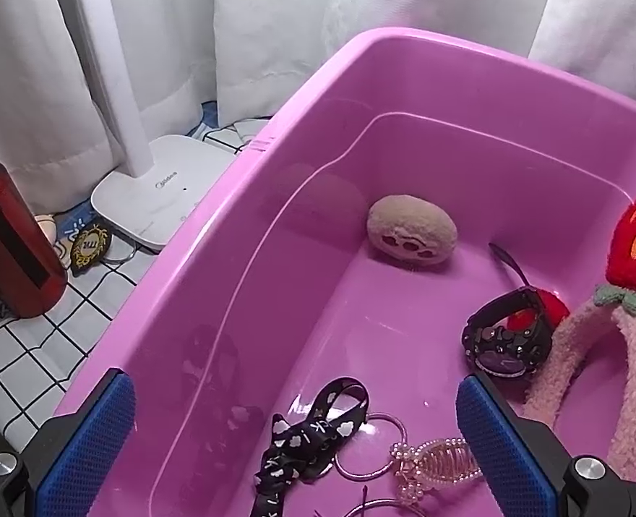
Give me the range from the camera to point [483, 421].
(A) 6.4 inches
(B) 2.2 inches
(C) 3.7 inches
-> C
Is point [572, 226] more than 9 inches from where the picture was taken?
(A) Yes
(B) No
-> A
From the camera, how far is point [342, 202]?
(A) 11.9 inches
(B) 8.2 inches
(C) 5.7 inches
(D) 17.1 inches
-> A
